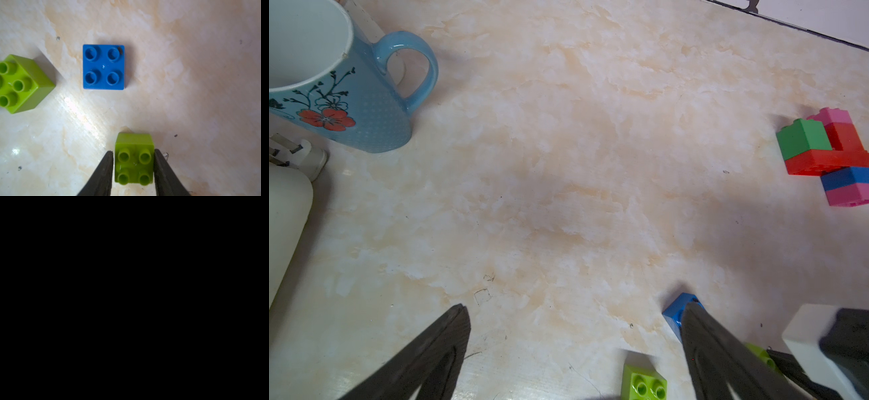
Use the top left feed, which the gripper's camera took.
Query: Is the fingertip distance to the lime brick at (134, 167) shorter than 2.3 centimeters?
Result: Yes
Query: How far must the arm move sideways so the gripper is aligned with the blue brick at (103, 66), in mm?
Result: 23 millimeters left
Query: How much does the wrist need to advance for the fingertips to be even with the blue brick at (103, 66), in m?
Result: About 0.022 meters
